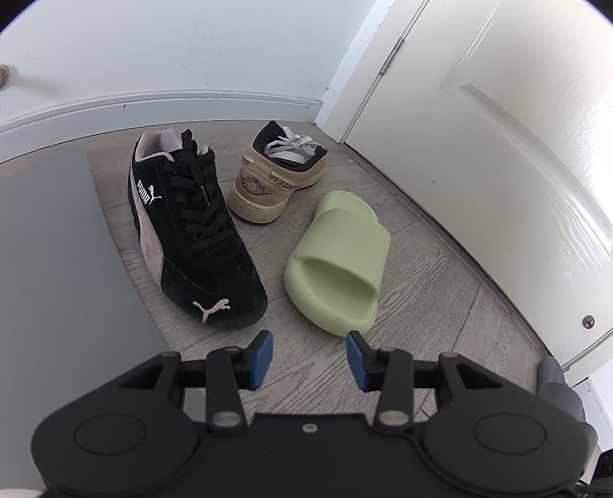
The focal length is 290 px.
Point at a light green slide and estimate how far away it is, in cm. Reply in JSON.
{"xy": [339, 264], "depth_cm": 27.5}
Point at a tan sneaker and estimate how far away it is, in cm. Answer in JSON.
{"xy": [274, 180], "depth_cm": 30.0}
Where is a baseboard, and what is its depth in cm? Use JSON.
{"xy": [153, 107], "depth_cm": 36.7}
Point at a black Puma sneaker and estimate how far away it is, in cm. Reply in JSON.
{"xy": [192, 234], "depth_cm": 21.5}
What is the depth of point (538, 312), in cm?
45.5
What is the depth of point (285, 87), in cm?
53.4
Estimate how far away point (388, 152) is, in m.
0.572
